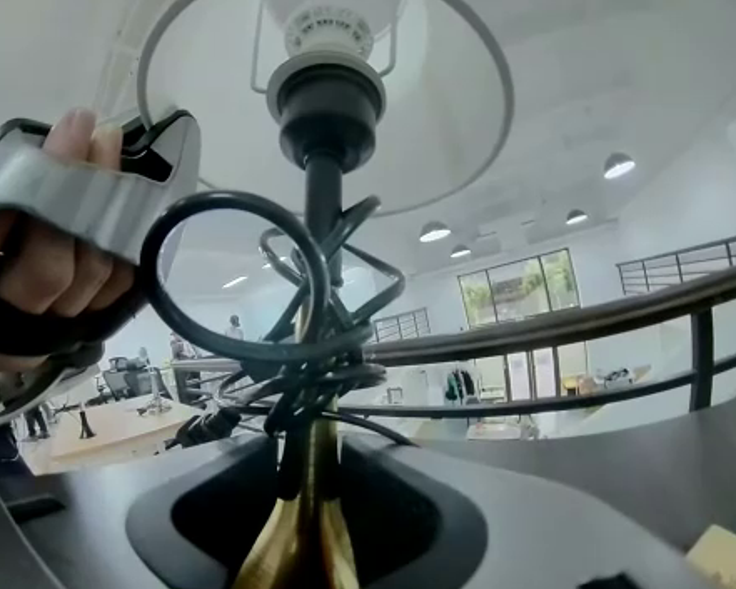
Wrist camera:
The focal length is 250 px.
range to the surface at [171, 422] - 99 cm
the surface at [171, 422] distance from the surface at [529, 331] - 161 cm
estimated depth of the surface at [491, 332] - 68 cm
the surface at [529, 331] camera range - 62 cm
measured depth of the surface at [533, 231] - 533 cm
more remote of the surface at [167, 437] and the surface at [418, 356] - the surface at [167, 437]
